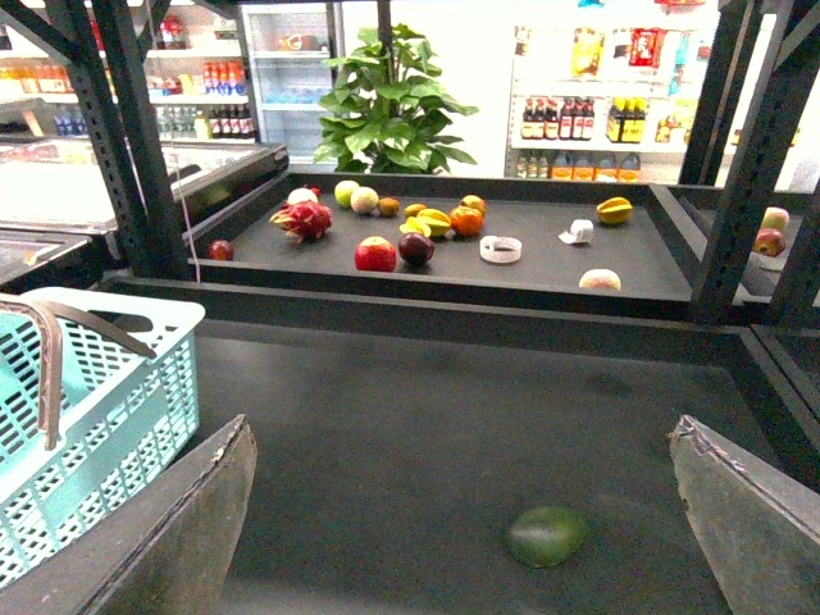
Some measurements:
Question: For the next grasp on the basket handle, shift left or shift right?
Answer: Left.

Question: Robot self-check: advance 230 mm in gripper direction; still short of the basket handle? (yes/no)
Answer: Yes.

